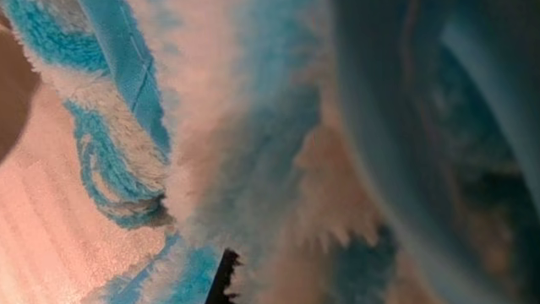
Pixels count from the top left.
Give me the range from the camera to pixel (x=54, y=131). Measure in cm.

23.4

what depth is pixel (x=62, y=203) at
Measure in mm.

224

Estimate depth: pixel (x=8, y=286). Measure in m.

0.214

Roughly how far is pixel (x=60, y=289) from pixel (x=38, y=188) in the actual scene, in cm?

4.2

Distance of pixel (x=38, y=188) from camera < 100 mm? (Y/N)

N.

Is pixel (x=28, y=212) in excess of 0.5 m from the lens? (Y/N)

N.

